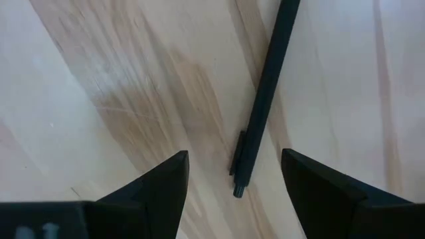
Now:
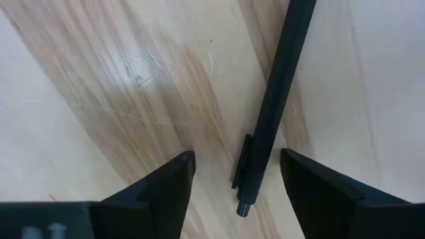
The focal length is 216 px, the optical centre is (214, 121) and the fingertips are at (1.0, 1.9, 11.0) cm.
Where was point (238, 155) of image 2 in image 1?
[234, 148]
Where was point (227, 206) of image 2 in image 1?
[224, 191]
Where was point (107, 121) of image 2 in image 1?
[128, 122]
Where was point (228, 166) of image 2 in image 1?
[225, 157]
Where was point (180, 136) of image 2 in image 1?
[188, 133]
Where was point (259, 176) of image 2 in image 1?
[251, 164]
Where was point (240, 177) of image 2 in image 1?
[236, 166]
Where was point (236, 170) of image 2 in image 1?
[232, 160]
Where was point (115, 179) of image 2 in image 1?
[131, 171]
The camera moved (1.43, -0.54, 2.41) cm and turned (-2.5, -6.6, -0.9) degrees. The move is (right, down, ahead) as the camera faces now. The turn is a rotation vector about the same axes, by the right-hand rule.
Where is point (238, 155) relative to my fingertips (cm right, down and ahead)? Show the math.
Match in image 1: (234, 148)
Lens distortion: small
Without the rotation = (234, 148) rotated by (2.5, 6.6, 0.9) degrees = (259, 139)
Parallax in x = 259 − 238 = 21 px
Pixels from centre = 259 − 214 = 45 px
Depth = (focal length × move right − pixels from centre × move ahead) ÷ parallax = (216 × 1.43 − 45 × 2.41) ÷ 21 = (308.88 − 108.45) ÷ 21 = 200.43 ÷ 21 = 9.5 cm
Right of the camera = (x − centre x) × depth ÷ focal length = (238 − 214) × 9.5 ÷ 216 = 1.1 cm
Down from the camera = (y − centre y) × depth ÷ focal length = (155 − 121) × 9.5 ÷ 216 = 1.5 cm
Offset = (right, down, depth) − fingertips = (1.1, 1.5, 9.5) − (1.0, 1.9, 11.0) = (0.1, -0.4, -1.5) cm
Between the fingers? yes
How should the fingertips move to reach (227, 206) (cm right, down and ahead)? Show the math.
Match in image 1: (224, 191)
Lens distortion: small
Without the rotation = (224, 191) rotated by (2.5, 6.6, 0.9) degrees = (248, 182)
Parallax in y = 182 − 206 = -24 px
Pixels from centre = 182 − 121 = 61 px
Depth = (focal length × move down − pixels from centre × move ahead) ÷ parallax = (216 × (-0.54) − 61 × 2.41) ÷ (-24) = (-116.64 − 147.01) ÷ (-24) = -263.65 ÷ (-24) = 11.0 cm
Right of the camera = (x − centre x) × depth ÷ focal length = (227 − 214) × 11.0 ÷ 216 = 0.7 cm
Down from the camera = (y − centre y) × depth ÷ focal length = (206 − 121) × 11.0 ÷ 216 = 4.3 cm
Offset = (right, down, depth) − fingertips = (0.7, 4.3, 11.0) − (1.0, 1.9, 11.0) = (-0.3, 2.4, 0.0) cm
Between the fingers? no
